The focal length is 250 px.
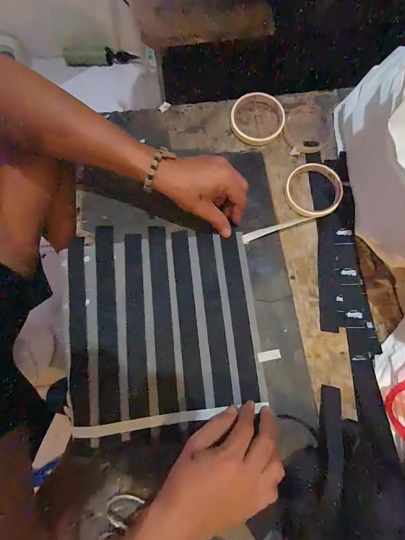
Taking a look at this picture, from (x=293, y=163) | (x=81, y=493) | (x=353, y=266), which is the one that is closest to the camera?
(x=81, y=493)

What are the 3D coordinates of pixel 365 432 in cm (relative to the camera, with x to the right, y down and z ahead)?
(20.7, 20.5, 31.8)

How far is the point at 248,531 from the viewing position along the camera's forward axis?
11.62 inches

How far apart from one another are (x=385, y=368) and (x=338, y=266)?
149 millimetres

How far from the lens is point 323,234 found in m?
0.39

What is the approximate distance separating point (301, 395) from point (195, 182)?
0.31m

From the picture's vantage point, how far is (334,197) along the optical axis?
0.40 m

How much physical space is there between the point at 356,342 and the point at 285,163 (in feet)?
0.97

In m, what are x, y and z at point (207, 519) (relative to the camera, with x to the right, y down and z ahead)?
(0.005, 0.244, 0.245)

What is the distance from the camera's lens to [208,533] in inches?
9.57

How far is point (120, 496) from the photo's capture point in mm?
295

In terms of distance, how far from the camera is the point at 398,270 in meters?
0.38

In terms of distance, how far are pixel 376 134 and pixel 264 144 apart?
0.546 feet

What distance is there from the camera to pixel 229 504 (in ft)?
0.82

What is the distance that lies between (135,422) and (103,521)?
10.6cm

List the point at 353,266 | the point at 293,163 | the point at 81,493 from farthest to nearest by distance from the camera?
1. the point at 293,163
2. the point at 353,266
3. the point at 81,493

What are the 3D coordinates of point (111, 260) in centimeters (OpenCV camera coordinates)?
(-13.3, -1.4, 36.6)

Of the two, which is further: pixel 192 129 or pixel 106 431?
pixel 192 129

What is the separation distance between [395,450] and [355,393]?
70mm

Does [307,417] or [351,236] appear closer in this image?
[307,417]

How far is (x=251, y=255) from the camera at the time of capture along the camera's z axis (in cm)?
38.1

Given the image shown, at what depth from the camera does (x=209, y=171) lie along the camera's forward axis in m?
0.32

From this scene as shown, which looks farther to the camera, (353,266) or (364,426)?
(353,266)
